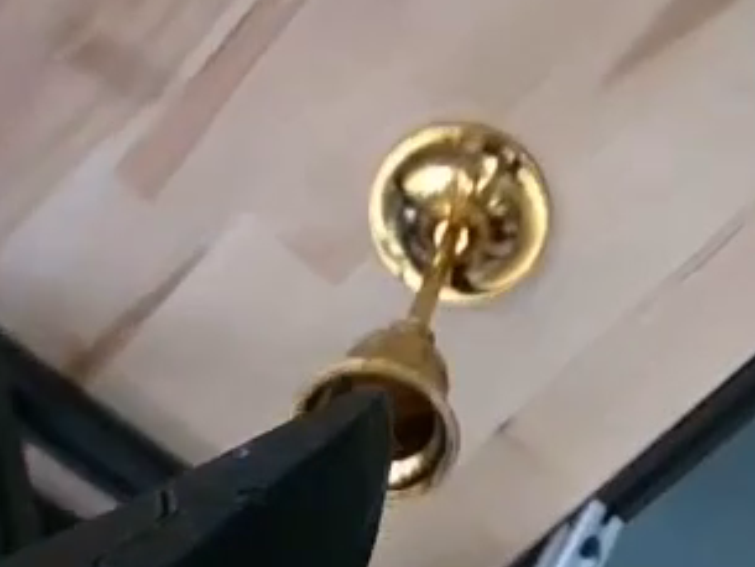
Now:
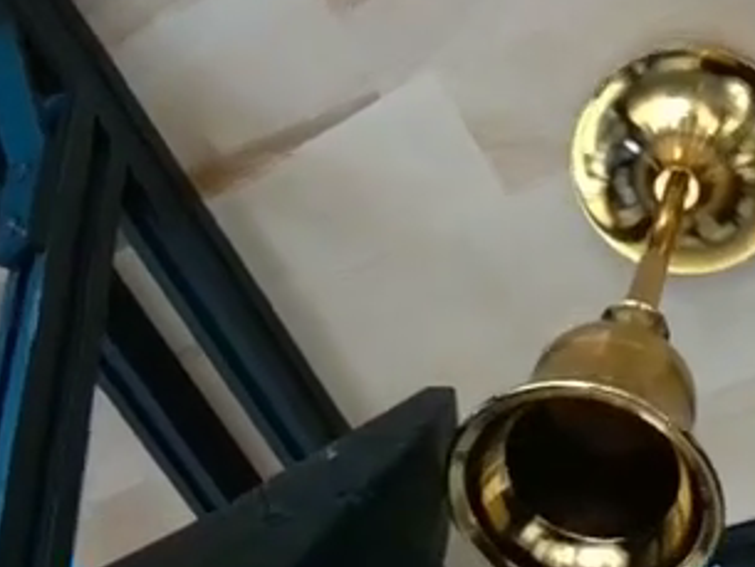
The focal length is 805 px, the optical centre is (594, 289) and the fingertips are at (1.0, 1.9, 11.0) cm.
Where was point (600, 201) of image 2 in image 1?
[403, 265]
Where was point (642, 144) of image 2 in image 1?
[418, 209]
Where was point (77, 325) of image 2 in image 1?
[14, 525]
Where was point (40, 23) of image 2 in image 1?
out of view
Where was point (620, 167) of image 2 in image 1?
[409, 235]
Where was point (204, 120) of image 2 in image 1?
[65, 320]
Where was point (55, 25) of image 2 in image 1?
out of view
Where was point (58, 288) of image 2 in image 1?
out of view
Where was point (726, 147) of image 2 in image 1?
[481, 199]
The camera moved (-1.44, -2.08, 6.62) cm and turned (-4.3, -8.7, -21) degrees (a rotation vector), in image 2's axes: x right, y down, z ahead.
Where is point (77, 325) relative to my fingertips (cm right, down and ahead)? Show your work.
In image 1: (14, 525)
Lens distortion: small
Corrected for the turn = (14, 525) rotated by (4.3, 8.7, 21) degrees = (155, 265)
Shift in x = 155 − 77 = 78 px
Pixels from centre = 155 − 594 = -439 px
Depth = (focal length × move right − pixels from centre × move ahead) ÷ shift = (805 × (-1.44) − (-439) × 6.62) ÷ 78 = (-1159.2 − (-2906.18)) ÷ 78 = 1746.98 ÷ 78 = 22.4 cm
Right of the camera = (x − centre x) × depth ÷ focal length = (77 − 594) × 22.4 ÷ 805 = -14.4 cm
Down from the camera = (y − centre y) × depth ÷ focal length = (325 − 289) × 22.4 ÷ 805 = 1.0 cm
From the fingertips = (right, down, depth) − fingertips = (-14.4, 1.0, 22.4) − (1.0, 1.9, 11.0) = (-15.4, -0.9, 11.4) cm
Between the fingers? no
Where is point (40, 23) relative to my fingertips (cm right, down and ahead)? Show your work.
In image 1: out of view, so can't triangulate
Estimated depth ≈ 25.3 cm
Right of the camera ≈ -17.7 cm
Down from the camera ≈ -8.5 cm
From the fingertips = (right, down, depth) − fingertips = (-17.7, -8.5, 25.3) − (1.0, 1.9, 11.0) = (-18.7, -10.4, 14.3) cm
Between the fingers? no
